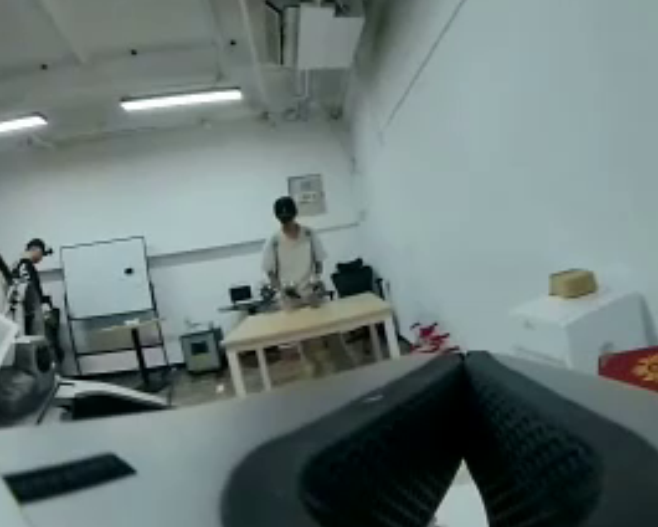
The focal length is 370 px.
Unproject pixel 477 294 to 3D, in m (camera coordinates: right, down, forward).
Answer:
(0.790, 0.194, 1.966)

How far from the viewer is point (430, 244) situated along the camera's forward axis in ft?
8.486

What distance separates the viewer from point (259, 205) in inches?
212.16

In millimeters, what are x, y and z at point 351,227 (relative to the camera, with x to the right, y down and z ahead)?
(308, -507, 5487)

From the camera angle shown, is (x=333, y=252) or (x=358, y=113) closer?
(x=358, y=113)

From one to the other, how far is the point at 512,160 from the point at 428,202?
1150 millimetres

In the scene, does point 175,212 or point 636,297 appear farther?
point 175,212

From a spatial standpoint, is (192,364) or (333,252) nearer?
(192,364)

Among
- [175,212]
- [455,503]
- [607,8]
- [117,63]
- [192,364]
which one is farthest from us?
[175,212]

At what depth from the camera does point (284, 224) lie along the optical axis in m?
3.292

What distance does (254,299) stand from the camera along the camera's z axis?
193.83 inches

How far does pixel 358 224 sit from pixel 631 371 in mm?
5028

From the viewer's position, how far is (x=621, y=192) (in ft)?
2.613

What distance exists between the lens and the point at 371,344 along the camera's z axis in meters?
4.399

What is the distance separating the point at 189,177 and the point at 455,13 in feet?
15.020

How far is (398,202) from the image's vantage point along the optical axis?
3262 mm

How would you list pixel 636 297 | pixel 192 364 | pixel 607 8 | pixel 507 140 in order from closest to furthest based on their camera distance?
pixel 607 8 → pixel 636 297 → pixel 507 140 → pixel 192 364

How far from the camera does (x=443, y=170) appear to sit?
2.073m

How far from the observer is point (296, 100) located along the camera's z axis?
195.37 inches

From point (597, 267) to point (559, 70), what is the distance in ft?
2.144

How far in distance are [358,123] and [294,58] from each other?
1.317 metres

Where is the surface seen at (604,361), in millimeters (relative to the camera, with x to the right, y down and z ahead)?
(487, 213, 581)

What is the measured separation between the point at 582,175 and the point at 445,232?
52.07 inches
